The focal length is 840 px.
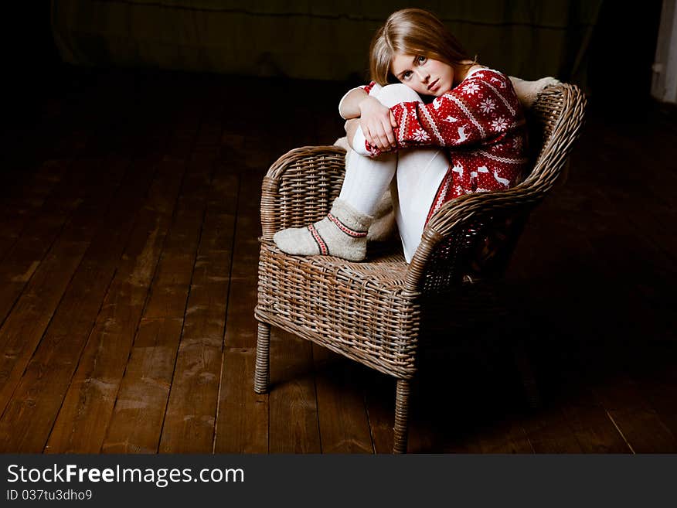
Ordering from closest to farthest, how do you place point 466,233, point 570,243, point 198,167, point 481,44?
point 466,233 < point 570,243 < point 198,167 < point 481,44

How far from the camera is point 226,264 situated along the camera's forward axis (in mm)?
2580

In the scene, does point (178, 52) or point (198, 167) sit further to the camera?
point (178, 52)

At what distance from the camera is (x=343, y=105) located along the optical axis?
1.75 meters

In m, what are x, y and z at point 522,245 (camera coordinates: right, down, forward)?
(0.62, -0.03, 2.84)

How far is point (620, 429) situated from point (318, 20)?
4.28m

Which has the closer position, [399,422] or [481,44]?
[399,422]

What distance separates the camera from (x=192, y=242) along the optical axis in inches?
108

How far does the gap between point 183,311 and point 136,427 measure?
1.90ft

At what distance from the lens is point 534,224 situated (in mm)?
3051

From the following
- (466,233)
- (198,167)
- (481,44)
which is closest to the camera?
(466,233)

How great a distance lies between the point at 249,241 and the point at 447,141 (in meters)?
1.33

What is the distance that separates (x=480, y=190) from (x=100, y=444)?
892 millimetres

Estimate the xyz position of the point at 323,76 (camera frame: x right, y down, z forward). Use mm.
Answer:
(-101, -1189, 5629)

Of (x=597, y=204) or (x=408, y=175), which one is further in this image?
(x=597, y=204)

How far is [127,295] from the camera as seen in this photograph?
7.62ft

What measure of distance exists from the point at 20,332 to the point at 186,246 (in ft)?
2.39

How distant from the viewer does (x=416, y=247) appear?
1675 millimetres

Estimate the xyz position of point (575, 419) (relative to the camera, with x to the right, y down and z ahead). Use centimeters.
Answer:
(51, 36, 182)

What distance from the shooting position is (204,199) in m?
3.18

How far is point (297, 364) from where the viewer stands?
2.01m

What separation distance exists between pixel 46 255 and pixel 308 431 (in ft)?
4.04

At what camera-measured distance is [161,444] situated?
65.1 inches
